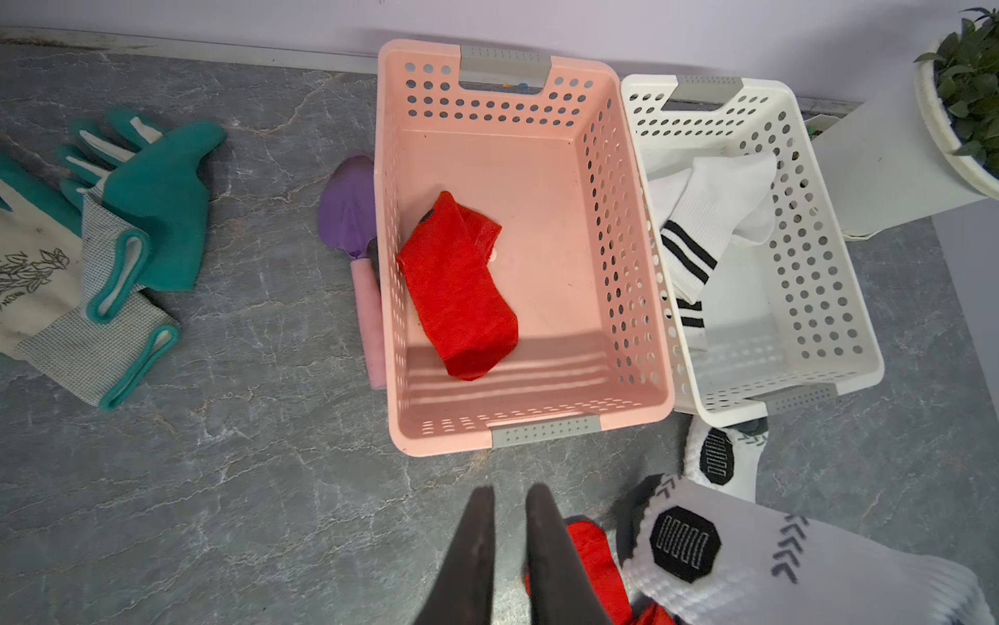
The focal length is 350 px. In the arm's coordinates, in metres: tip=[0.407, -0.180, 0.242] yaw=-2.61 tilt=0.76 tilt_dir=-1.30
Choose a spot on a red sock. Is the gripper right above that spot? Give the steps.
Red sock: at (466, 315)
Going straight down, the gripper lands at: (453, 449)
Error right in the image ~ 0.013 m
Error up in the image ~ 0.098 m
Image right, in the arm's axes = (cos(yaw), sin(yaw)) = (cos(-2.61), sin(-2.61)) = (-0.862, -0.507)
Image up, in the arm's axes = (-sin(yaw), cos(yaw)) = (0.507, -0.862)
Move = error right * image right + error up * image up = 0.013 * (-0.862, -0.507) + 0.098 * (0.507, -0.862) = (0.038, -0.091) m
Goal = tip + move = (0.407, -0.180) + (0.038, -0.091) = (0.445, -0.271) m
Distance to move = sqrt(0.038**2 + (-0.091)**2) = 0.099 m
Lined up (within 0.02 m)? 0.099 >= 0.02, so no
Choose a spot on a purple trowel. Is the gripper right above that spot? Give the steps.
Purple trowel: at (348, 230)
Going straight down, the gripper lands at: (453, 449)
Error right in the image ~ -0.090 m
Error up in the image ~ 0.163 m
Image right, in the arm's axes = (cos(yaw), sin(yaw)) = (cos(-2.61), sin(-2.61)) = (-0.862, -0.507)
Image up, in the arm's axes = (-sin(yaw), cos(yaw)) = (0.507, -0.862)
Move = error right * image right + error up * image up = -0.090 * (-0.862, -0.507) + 0.163 * (0.507, -0.862) = (0.160, -0.095) m
Goal = tip + move = (0.407, -0.180) + (0.160, -0.095) = (0.567, -0.275) m
Distance to move = sqrt(0.160**2 + (-0.095)**2) = 0.186 m
Lined up (within 0.02 m)? 0.186 >= 0.02, so no
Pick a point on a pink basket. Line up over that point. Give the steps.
Pink basket: at (532, 159)
Going straight down, the gripper lands at: (453, 449)
Error right in the image ~ 0.083 m
Error up in the image ~ 0.266 m
Image right, in the arm's axes = (cos(yaw), sin(yaw)) = (cos(-2.61), sin(-2.61)) = (-0.862, -0.507)
Image up, in the arm's axes = (-sin(yaw), cos(yaw)) = (0.507, -0.862)
Move = error right * image right + error up * image up = 0.083 * (-0.862, -0.507) + 0.266 * (0.507, -0.862) = (0.063, -0.271) m
Goal = tip + move = (0.407, -0.180) + (0.063, -0.271) = (0.470, -0.451) m
Distance to move = sqrt(0.063**2 + (-0.271)**2) = 0.278 m
Lined up before moving (within 0.02 m)? 0.278 >= 0.02, so no
